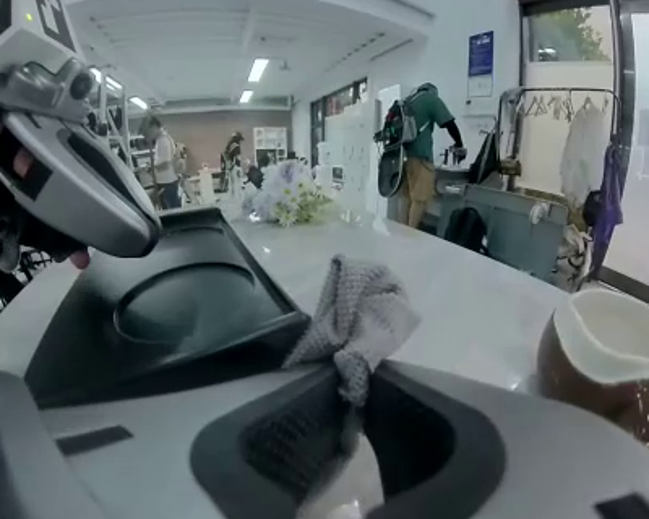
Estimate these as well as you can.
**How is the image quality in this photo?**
The picture is brightly lit but rather soft, with muted colours and blurry background details.

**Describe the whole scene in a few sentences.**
A gripper holds a bunched grey cloth over a shiny white table, with a black tray on the left and a brown and white pitcher on the right. Another gripper-like device reaches in from the upper left, and a bunch of pale flowers lies farther back on the table. Behind it is a bright room with several people, including one in a green top wearing a backpack, and a clothes rack by the glass on the right.

**Need the closer of the spot at pixel (176, 60) and the spot at pixel (541, 271) to the camera. Reply in plain English.**
The nearer to the camera, of the spot at pixel (176, 60) and the spot at pixel (541, 271), is the spot at pixel (541, 271).

**distance from camera to the spot at pixel (304, 115)? Use m. Roughly is fine. Reply in plain English.**
The spot at pixel (304, 115) sits 5.2 m from the camera.

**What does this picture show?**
It shows a gripper holding a grey cloth above a white table with a black tray, a pitcher and flowers, in a room with people in the background.

**Could you check which is nearer to the camera, the box seen at (164, 305) or the spot at pixel (481, 161)? Reply in plain English.**
In the comparison between the box seen at (164, 305) and the spot at pixel (481, 161), the closer to the camera is the box seen at (164, 305).

